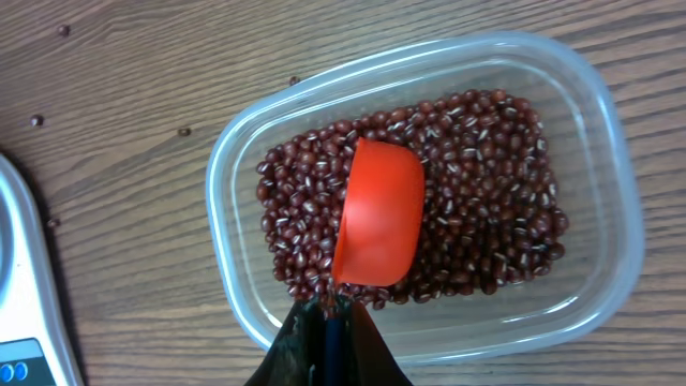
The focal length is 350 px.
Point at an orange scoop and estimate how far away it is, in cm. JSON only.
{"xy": [384, 197], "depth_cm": 12.9}
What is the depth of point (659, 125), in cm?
17.3
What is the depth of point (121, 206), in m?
0.249
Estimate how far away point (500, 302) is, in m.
0.156
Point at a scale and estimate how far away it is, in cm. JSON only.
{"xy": [36, 354], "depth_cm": 24.8}
